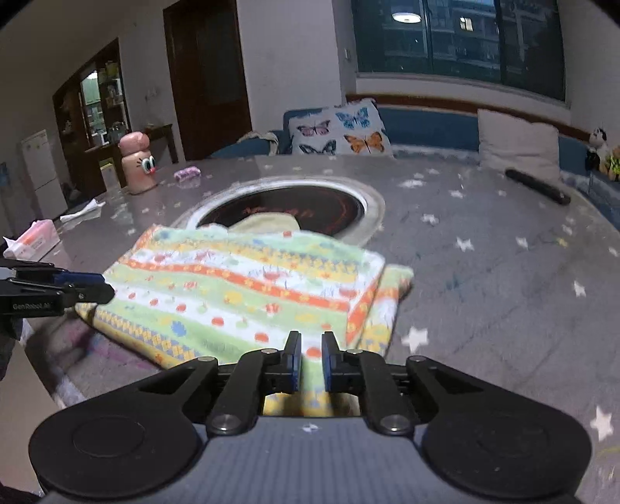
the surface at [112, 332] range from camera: 0.2 metres.
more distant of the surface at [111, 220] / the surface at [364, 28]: The surface at [364, 28].
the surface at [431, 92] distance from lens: 1.9 metres.
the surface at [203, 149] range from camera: 2.6 metres.
